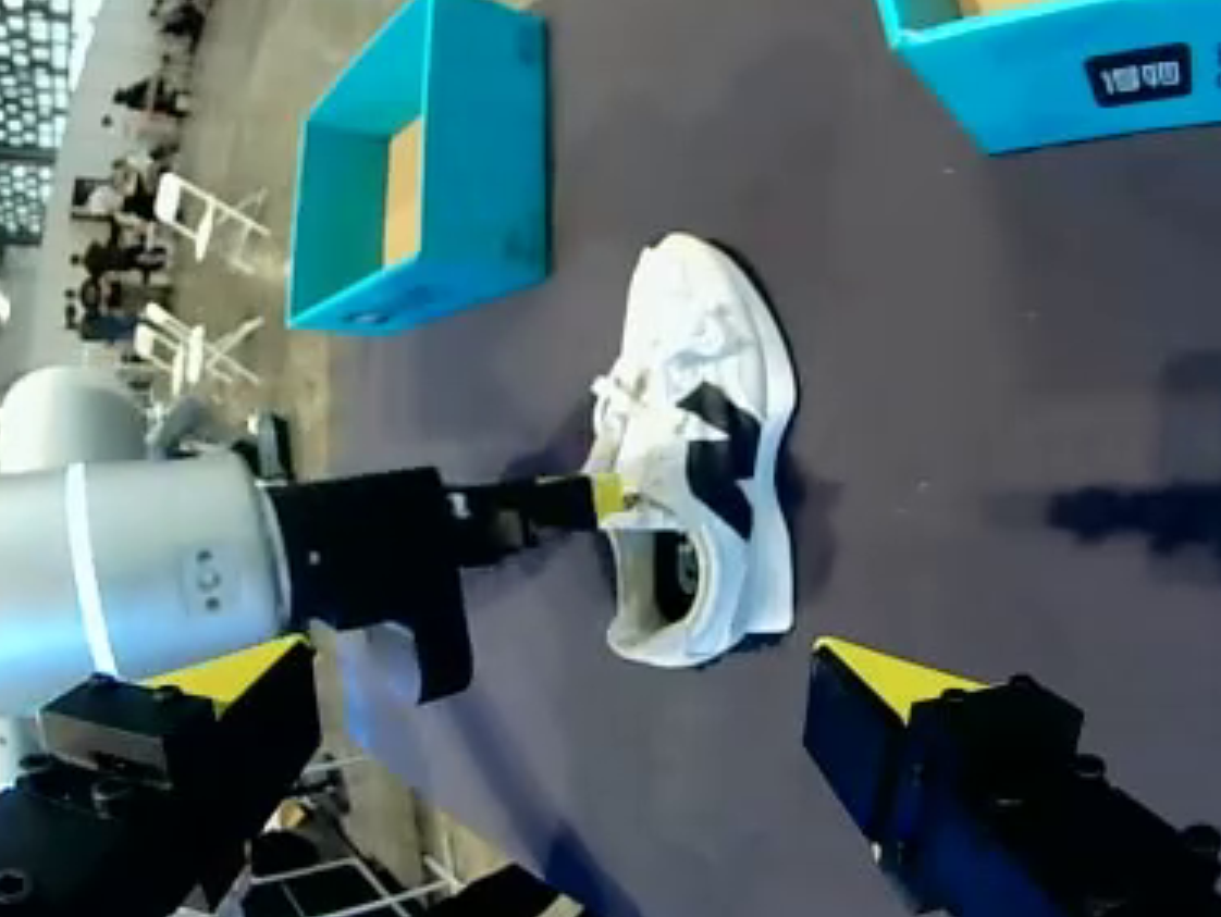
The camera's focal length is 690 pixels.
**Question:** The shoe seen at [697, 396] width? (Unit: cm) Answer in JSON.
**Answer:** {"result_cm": 12.2}

